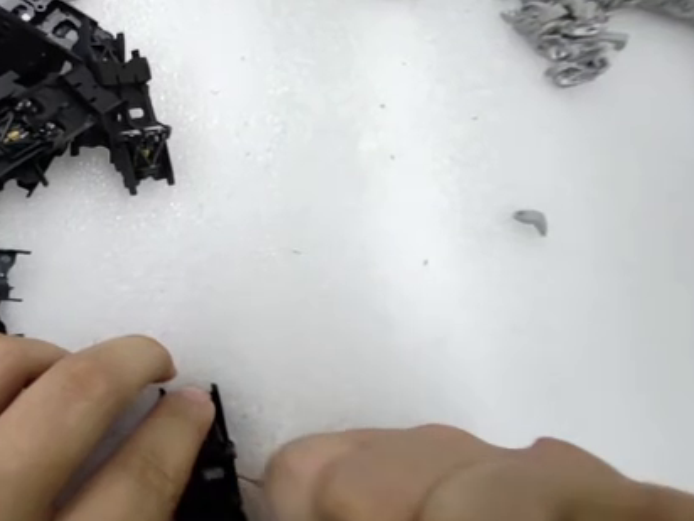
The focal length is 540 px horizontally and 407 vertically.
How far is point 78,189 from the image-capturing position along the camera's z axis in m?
0.164

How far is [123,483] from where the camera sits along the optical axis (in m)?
0.123

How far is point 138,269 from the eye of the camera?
174 mm

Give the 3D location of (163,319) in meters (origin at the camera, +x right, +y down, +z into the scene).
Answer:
(-0.055, 0.027, 0.177)

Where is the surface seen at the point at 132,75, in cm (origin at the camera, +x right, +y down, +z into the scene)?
(-6.0, -7.8, 15.8)

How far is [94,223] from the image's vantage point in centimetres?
16.7

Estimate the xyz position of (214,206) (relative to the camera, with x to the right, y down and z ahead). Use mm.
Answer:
(-42, -24, 194)

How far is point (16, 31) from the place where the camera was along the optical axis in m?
0.127

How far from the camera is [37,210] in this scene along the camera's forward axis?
0.509 feet

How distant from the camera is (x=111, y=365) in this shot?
121mm

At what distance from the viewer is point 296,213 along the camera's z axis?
0.214 m

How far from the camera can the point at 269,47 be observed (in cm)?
21.9
